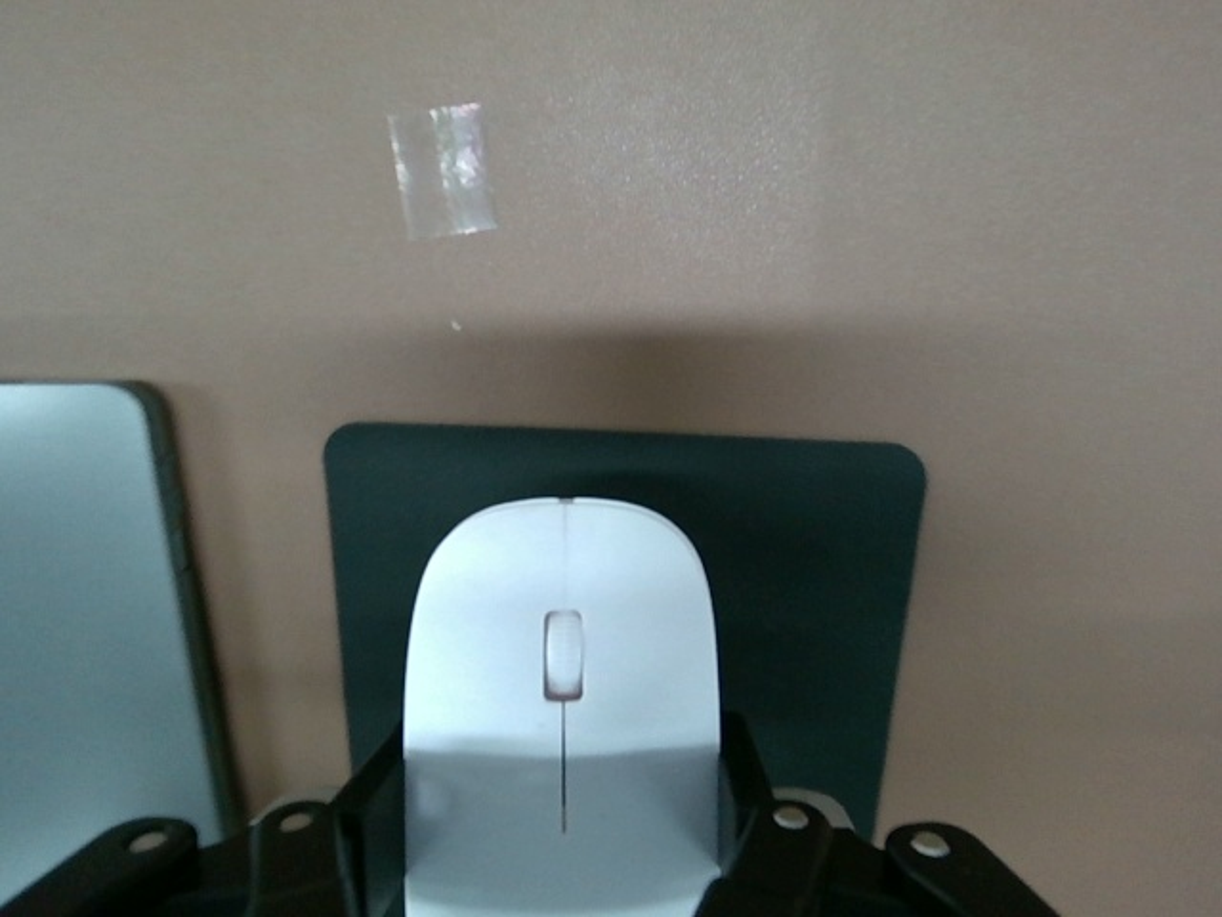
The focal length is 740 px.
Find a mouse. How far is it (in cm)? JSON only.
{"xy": [562, 705], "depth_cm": 13.7}
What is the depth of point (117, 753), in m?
0.225
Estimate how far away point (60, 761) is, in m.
0.227
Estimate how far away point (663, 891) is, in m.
0.133
